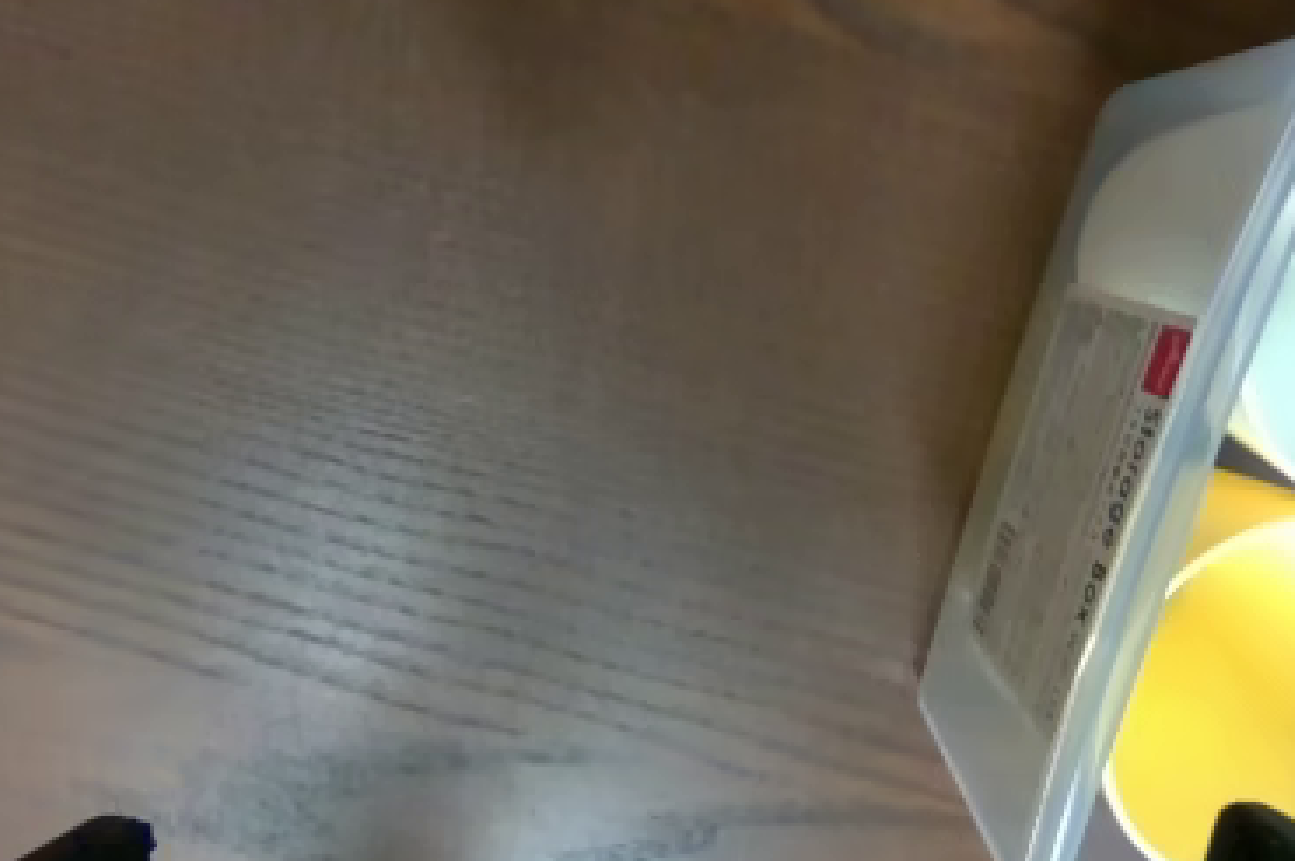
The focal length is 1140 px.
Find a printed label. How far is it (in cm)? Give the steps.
Pixel: (1118, 348)
Edges: (1011, 685), (1130, 307)
Apparent span = √((1130 − 1011)² + (685 − 307)²) = 396 px
Actual span ≈ 8.0 cm
Distance from the camera = focal length × actual span ÷ apparent span = 1140 × 8.0 ÷ 396 = 23.0 cm
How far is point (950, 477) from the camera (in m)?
0.281
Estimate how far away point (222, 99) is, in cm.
24.2
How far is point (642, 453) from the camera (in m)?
0.272
